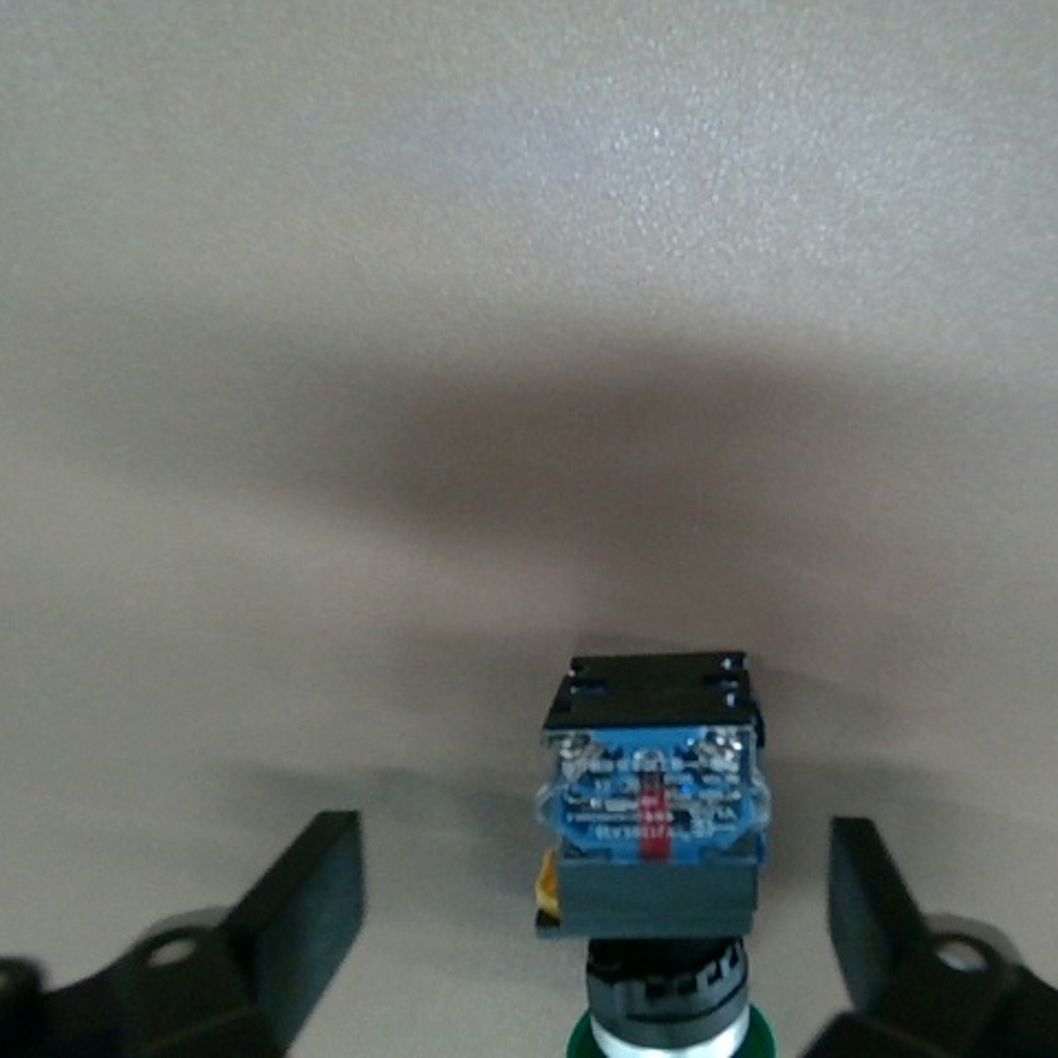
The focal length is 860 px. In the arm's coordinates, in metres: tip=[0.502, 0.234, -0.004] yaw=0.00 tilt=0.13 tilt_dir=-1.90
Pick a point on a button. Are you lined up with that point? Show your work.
Button: pixel (649, 816)
Going straight down, the gripper lands at: (604, 842)
Offset right in the image ≈ 0.010 m
Offset up in the image ≈ 0.021 m
Image right, in the arm's axes = (cos(yaw), sin(yaw)) = (cos(0.00), sin(0.00)) = (1.000, 0.000)
Image up, in the arm's axes = (-sin(yaw), cos(yaw)) = (0.000, 1.000)
Move = offset right × image right + offset up × image up = 0.010 × (1.000, 0.000) + 0.021 × (0.000, 1.000) = (0.010, 0.021) m
Goal = tip + move = (0.502, 0.234) + (0.010, 0.021) = (0.512, 0.255) m
Length of the move = √(0.010² + 0.021²) = 0.023 m
Lined up (within 0.02 m)? 0.023 ≥ 0.02, so no
